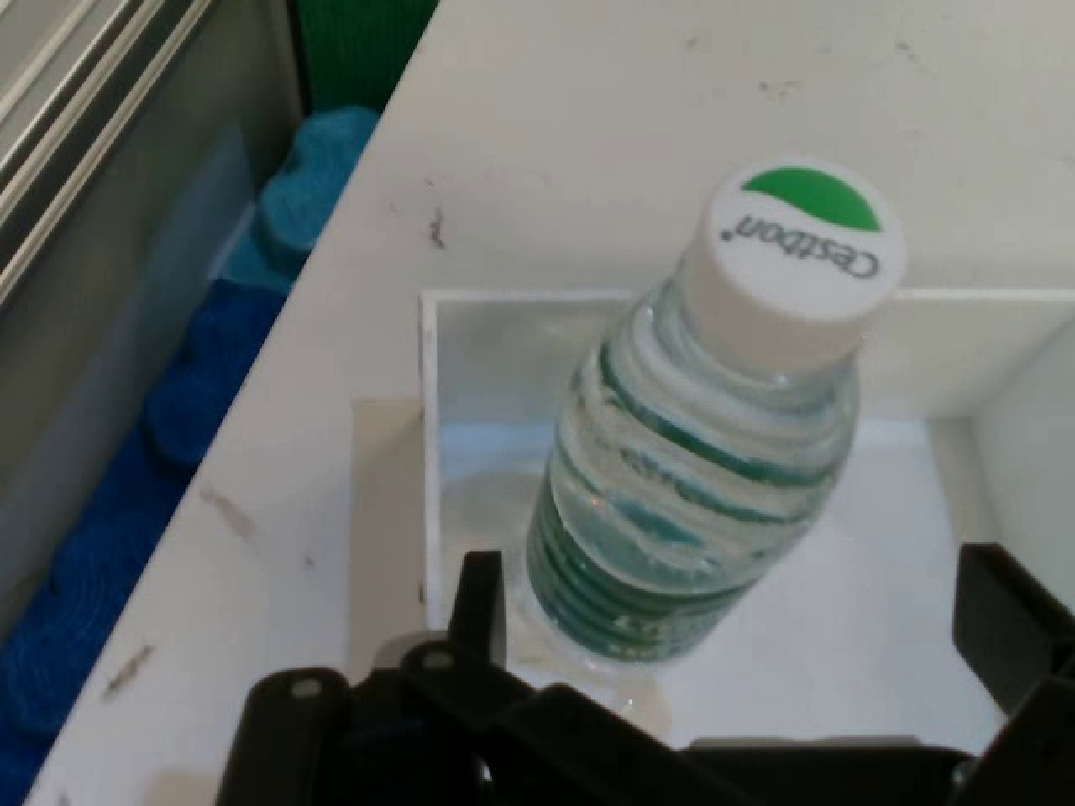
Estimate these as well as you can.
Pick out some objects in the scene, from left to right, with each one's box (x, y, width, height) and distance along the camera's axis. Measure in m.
1. blue towel: [0, 432, 186, 310]; 0.508 m
2. blue towel: [0, 717, 50, 89]; 0.493 m
3. blue towel: [143, 280, 141, 194]; 0.578 m
4. blue towel: [222, 230, 72, 66]; 0.667 m
5. blue towel: [257, 107, 121, 172]; 0.653 m
6. white box: [422, 289, 653, 463]; 0.326 m
7. clear plastic water bottle: [526, 160, 379, 503]; 0.187 m

